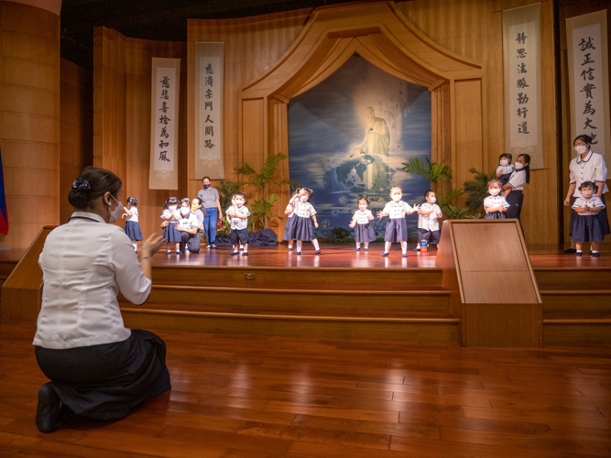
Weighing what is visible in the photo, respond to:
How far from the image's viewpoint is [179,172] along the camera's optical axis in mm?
10891

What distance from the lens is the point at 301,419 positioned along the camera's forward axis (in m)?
2.01

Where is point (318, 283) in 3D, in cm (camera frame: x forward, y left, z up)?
(430, -13, -54)

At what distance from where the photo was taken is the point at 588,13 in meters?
8.00

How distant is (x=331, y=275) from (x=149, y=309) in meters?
1.73

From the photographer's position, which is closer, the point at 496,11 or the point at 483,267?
the point at 483,267

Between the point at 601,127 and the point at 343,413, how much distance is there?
7.99 meters

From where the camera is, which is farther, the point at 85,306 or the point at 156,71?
the point at 156,71

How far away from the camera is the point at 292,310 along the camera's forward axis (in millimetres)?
3805

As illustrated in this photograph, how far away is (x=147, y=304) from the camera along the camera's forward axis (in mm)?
4094

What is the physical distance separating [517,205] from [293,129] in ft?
19.3

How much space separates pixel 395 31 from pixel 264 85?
2919mm

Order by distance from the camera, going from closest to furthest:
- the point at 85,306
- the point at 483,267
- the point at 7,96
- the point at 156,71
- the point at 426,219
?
the point at 85,306 < the point at 483,267 < the point at 426,219 < the point at 7,96 < the point at 156,71

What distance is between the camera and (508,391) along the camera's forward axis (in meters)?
2.31

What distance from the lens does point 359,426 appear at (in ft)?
6.31

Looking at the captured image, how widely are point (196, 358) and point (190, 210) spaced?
4.39 metres

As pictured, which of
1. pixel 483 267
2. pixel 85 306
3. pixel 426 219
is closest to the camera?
pixel 85 306

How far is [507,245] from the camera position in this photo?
352 centimetres

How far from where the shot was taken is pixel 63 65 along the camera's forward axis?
10.5 metres

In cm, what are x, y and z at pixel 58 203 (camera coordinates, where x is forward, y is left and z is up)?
(888, 506, 51)

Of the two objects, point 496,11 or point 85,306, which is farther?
point 496,11

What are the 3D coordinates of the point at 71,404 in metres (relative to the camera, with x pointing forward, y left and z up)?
(1.92, 1.03, -0.78)

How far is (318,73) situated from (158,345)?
8.40m
